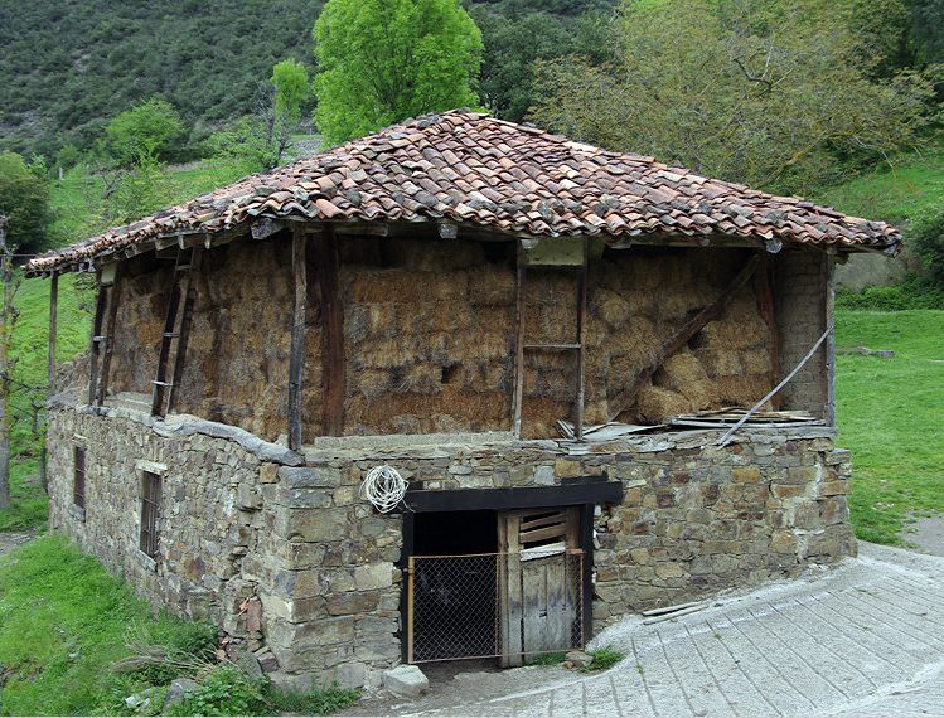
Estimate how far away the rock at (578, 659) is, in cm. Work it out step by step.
Endpoints: (564, 659), (593, 660)
Real span ≈ 29.8 cm
Apparent span = √((593 − 564)² + (660 − 659)²) = 29 px
Focal length ≈ 800 px
Depth = focal length × real span / apparent span = 800 × 29.8 / 29 = 822.1 cm
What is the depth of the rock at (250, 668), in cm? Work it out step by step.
Endpoints: (238, 656), (263, 677)
Real span ≈ 31.2 cm
Apparent span = √((263 − 238)² + (677 − 656)²) = 33 px
Depth = focal length × real span / apparent span = 800 × 31.2 / 33 = 756.4 cm
